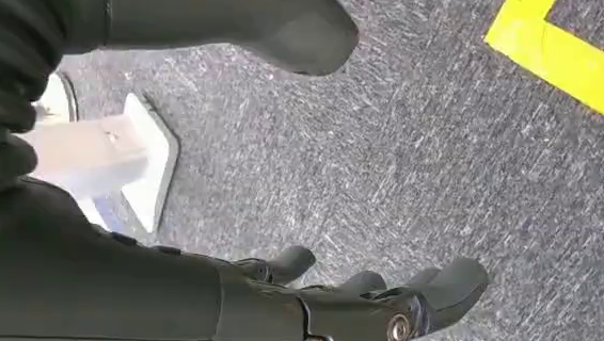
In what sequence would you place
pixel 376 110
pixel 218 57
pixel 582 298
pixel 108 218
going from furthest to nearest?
pixel 108 218
pixel 218 57
pixel 376 110
pixel 582 298

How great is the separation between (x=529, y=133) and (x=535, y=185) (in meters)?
0.067

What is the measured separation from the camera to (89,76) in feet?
5.034

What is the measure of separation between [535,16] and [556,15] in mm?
26

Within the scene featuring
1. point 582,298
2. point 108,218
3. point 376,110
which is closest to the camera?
point 582,298

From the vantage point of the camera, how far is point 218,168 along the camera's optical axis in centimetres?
108.5

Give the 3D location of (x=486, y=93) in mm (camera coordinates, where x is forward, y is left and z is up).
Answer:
(593, -246, 104)

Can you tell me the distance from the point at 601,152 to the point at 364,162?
360mm

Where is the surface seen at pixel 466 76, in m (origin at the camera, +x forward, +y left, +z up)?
(0.612, -0.225, 0.129)

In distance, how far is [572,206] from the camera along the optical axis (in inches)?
20.78

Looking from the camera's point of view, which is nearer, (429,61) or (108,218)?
(429,61)

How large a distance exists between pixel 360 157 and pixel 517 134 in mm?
271

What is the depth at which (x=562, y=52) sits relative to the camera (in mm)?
518

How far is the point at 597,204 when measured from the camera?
50.7 cm

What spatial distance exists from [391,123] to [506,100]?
0.619 ft

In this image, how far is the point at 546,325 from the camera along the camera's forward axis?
1.867ft

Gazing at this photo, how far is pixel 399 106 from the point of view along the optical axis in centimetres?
69.8

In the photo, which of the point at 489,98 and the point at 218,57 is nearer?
the point at 489,98

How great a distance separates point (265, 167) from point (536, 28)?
0.578 m

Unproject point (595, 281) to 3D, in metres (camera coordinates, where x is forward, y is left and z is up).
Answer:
(0.517, -0.358, -0.136)

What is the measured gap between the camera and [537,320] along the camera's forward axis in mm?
578

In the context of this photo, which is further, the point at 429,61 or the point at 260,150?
the point at 260,150

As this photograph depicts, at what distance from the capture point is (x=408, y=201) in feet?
2.323
